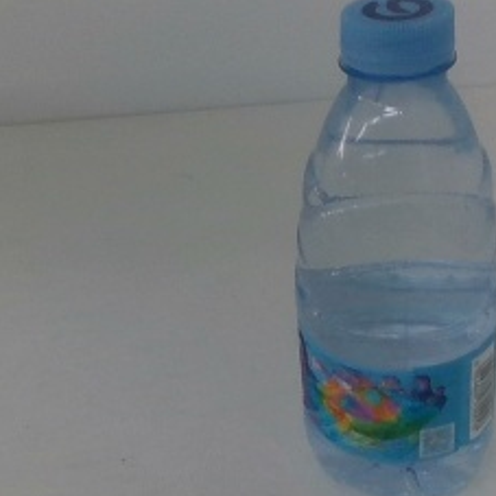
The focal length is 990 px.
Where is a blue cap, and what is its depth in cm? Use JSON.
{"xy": [396, 22], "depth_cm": 25.3}
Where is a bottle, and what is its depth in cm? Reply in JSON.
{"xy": [396, 219], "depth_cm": 28.1}
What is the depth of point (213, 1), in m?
0.606
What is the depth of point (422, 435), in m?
0.308
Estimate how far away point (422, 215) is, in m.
0.279
